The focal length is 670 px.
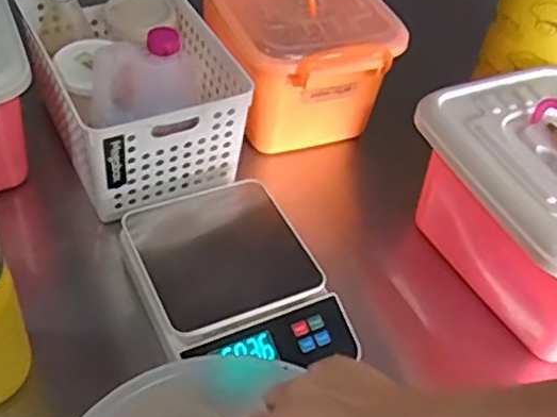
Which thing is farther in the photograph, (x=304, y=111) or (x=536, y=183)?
(x=304, y=111)

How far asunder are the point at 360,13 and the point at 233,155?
223 mm

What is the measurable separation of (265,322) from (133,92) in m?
0.248

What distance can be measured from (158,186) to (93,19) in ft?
0.783

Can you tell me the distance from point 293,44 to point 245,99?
89 mm

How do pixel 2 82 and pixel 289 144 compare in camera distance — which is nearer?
pixel 2 82

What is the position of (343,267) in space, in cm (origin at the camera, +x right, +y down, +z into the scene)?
(8.7, 7.9, 90.0)

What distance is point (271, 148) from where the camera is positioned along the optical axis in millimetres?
797

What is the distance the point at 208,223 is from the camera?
70.8 cm

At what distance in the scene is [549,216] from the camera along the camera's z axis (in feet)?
1.788

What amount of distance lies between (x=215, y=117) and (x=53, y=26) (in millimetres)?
257

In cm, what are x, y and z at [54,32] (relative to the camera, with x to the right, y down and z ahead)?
(-26.2, -20.7, 76.9)

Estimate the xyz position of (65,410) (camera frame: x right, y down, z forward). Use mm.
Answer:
(-235, 222, 730)

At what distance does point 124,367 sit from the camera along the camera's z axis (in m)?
0.756

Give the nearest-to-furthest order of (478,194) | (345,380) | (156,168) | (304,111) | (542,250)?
(345,380) → (542,250) → (478,194) → (156,168) → (304,111)

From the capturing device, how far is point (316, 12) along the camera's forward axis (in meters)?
0.743

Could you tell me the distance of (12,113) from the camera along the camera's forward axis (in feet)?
2.187

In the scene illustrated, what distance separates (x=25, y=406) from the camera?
577mm

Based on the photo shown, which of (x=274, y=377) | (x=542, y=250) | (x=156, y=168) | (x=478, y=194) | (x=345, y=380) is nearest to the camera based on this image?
(x=345, y=380)

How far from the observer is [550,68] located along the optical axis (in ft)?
2.270

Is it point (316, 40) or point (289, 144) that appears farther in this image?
point (289, 144)

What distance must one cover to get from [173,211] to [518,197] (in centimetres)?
34.3

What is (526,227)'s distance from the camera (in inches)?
21.34
